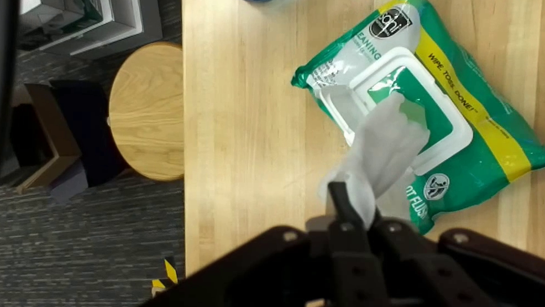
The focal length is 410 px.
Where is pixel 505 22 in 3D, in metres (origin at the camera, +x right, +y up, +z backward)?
(0.233, 0.130, -0.408)

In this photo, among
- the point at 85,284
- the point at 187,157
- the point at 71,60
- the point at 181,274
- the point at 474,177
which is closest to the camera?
the point at 474,177

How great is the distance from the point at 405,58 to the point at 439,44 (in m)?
0.03

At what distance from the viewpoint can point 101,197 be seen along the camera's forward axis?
217.2 centimetres

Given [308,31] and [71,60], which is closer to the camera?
[308,31]

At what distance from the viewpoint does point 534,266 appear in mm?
106

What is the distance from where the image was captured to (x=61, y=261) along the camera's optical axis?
2348 millimetres

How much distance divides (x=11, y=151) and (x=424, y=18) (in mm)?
1521

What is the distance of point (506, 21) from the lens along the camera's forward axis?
40.8 cm

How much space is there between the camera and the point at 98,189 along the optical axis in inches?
85.73

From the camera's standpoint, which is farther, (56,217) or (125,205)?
(56,217)

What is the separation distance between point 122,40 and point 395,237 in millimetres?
1922

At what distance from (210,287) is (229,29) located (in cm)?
49.4

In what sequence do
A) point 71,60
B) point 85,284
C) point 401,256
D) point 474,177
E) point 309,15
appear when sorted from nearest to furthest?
point 401,256 < point 474,177 < point 309,15 < point 71,60 < point 85,284

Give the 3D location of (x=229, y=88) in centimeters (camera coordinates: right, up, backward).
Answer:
(-5.9, 8.7, -55.4)

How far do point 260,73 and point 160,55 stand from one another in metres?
0.55

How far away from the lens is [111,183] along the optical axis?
7.012ft

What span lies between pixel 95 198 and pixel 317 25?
2.01 m

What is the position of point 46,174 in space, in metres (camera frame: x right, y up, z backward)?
(-0.866, -0.081, -1.563)

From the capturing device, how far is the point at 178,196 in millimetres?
1969

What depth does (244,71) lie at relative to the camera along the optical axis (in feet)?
1.78

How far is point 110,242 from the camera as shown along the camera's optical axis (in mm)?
2172

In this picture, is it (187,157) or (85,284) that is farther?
(85,284)
